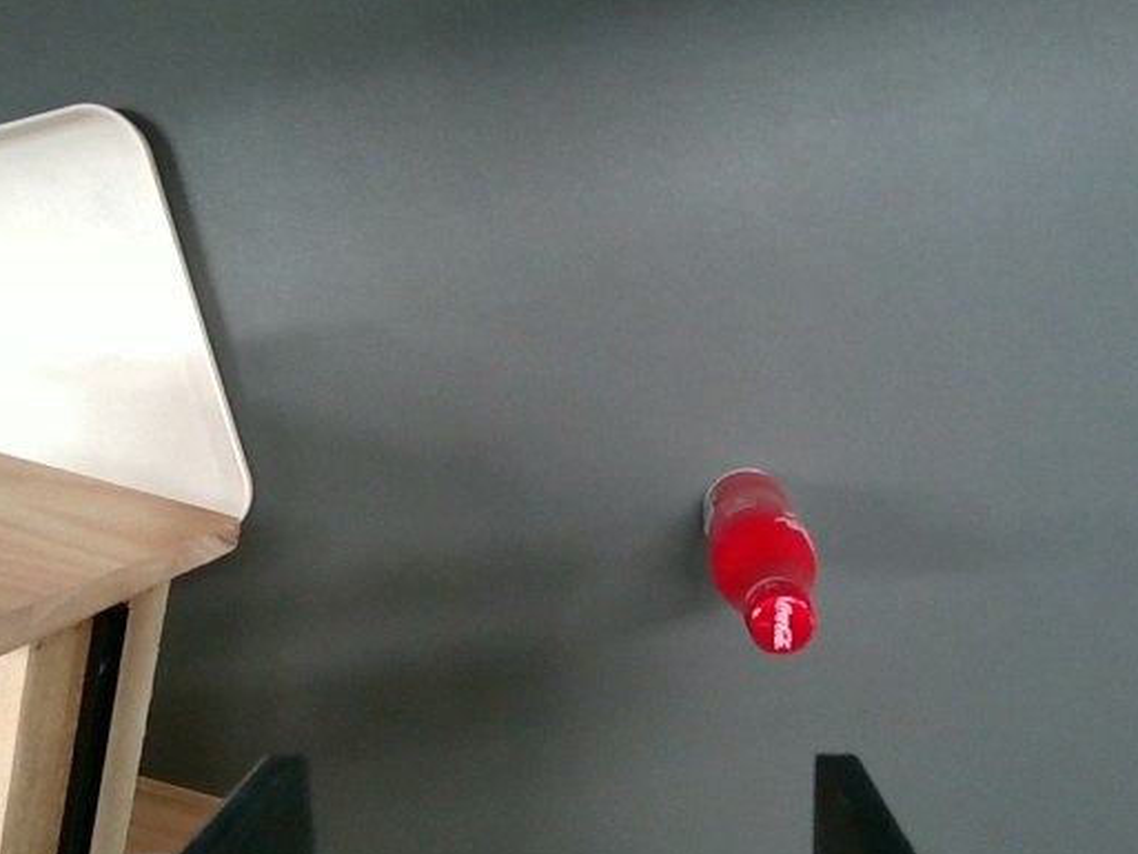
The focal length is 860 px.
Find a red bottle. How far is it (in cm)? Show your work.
Position in the image: (761, 549)
Endpoints: (713, 569), (814, 555)
Apparent size = √((814 - 713)² + (569 - 555)²) = 102 px
True size ≈ 4.9 cm
Distance from the camera = focal length × true size / apparent size = 860 × 4.9 / 102 = 41.3 cm
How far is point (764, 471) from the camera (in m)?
0.529
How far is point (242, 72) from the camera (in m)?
0.498
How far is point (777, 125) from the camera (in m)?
0.487
